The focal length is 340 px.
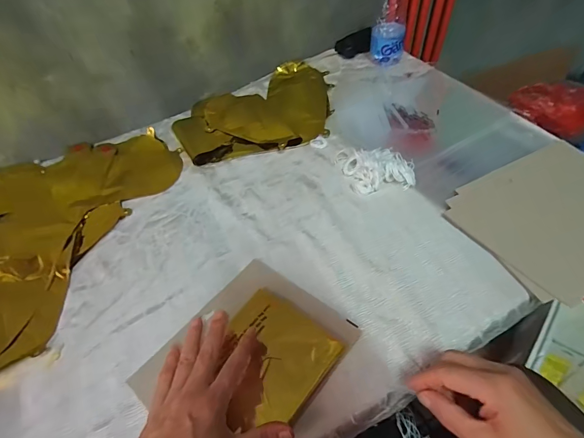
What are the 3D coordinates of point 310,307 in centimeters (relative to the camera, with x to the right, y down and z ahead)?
(2.1, 10.1, 39.2)

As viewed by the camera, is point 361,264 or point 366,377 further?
point 361,264

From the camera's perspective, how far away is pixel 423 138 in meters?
0.555

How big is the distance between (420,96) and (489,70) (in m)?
0.713

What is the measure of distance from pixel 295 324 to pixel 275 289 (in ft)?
0.173

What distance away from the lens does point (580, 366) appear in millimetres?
921

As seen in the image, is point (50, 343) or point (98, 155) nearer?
point (50, 343)

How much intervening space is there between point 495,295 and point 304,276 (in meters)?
0.214

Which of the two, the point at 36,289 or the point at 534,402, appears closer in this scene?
the point at 534,402

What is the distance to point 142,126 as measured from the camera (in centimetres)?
64.5

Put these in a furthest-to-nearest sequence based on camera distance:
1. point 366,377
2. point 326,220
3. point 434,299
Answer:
point 326,220 > point 434,299 > point 366,377

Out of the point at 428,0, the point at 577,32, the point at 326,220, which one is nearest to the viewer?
the point at 326,220

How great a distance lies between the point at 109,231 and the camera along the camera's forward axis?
0.506 metres

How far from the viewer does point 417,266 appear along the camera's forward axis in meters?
0.413

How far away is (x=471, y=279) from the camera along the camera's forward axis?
39.1 centimetres

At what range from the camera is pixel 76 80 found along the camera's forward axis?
0.565 meters

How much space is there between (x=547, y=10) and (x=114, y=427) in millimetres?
1502

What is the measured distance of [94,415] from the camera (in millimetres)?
341

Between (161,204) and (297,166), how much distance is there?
0.725ft

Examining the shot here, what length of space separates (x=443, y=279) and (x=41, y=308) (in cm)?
48.4

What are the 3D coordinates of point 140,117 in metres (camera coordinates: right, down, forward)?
(-0.280, -0.187, 0.636)

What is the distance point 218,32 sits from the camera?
617 millimetres

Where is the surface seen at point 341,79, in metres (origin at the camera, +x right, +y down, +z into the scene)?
(0.100, -0.281, 0.694)
